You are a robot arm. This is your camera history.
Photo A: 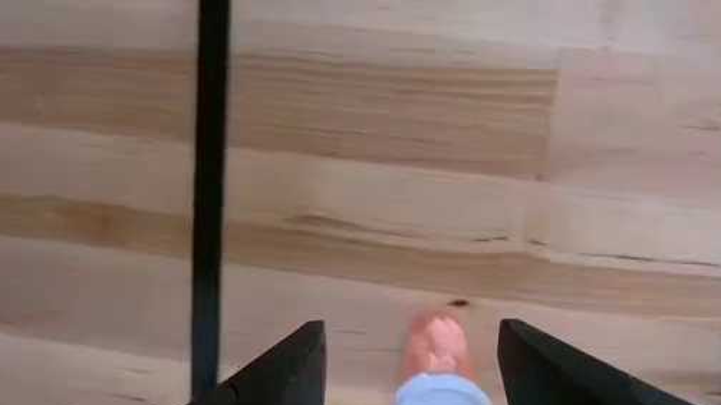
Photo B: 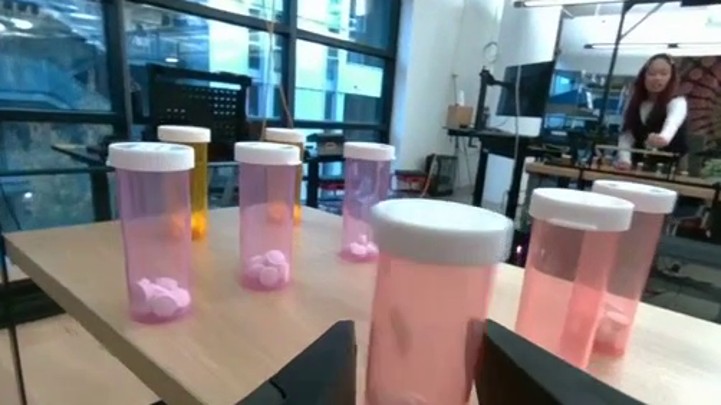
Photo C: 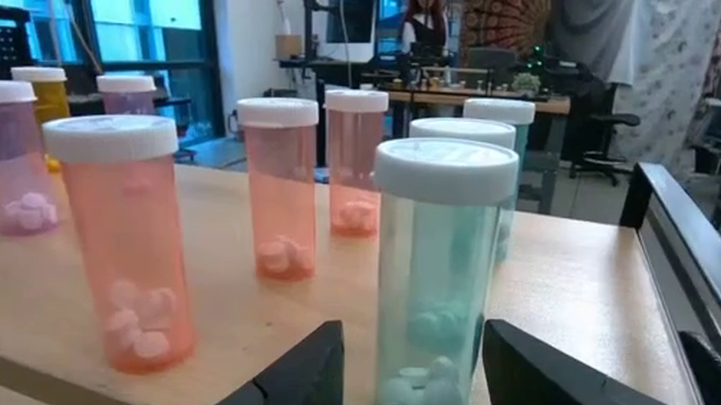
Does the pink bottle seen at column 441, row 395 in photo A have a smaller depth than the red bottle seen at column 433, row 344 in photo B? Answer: No.
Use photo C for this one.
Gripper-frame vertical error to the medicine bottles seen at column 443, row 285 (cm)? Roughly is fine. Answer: Up: 2 centimetres.
